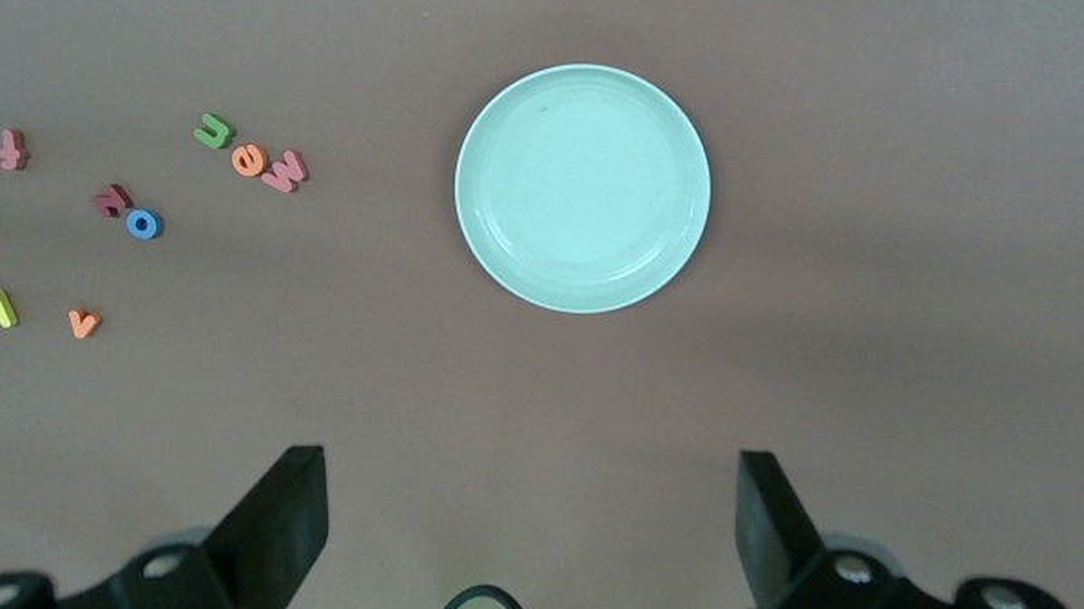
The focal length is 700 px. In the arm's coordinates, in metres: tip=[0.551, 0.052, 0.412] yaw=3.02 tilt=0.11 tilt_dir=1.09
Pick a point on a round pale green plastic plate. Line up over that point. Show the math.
Round pale green plastic plate: pixel (582, 173)
Spot straight below the gripper: (585, 175)
Error right in the image ≈ -0.002 m
Error up in the image ≈ 0.002 m
Image right, in the arm's axes = (cos(yaw), sin(yaw)) = (cos(3.02), sin(3.02)) = (-0.993, 0.121)
Image up, in the arm's axes = (-sin(yaw), cos(yaw)) = (-0.121, -0.993)
Move = error right × image right + error up × image up = -0.002 × (-0.993, 0.121) + 0.002 × (-0.121, -0.993) = (0.002, -0.002) m
Goal = tip + move = (0.551, 0.052) + (0.002, -0.002) = (0.553, 0.050) m
Length of the move = √(0.002² + (-0.002)²) = 0.003 m
Lined up before moving (within 0.02 m)? 0.003 < 0.02, so yes
